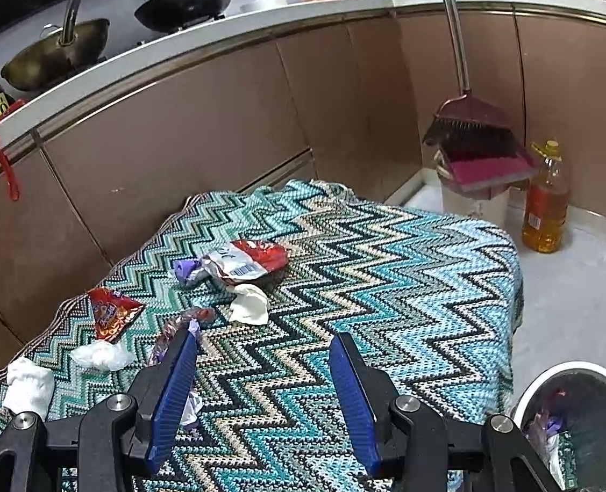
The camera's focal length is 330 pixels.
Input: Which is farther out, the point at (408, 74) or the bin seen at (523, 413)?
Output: point at (408, 74)
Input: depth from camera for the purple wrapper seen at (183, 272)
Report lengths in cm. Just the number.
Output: 41.1
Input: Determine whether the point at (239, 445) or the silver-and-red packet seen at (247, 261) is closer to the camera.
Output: point at (239, 445)
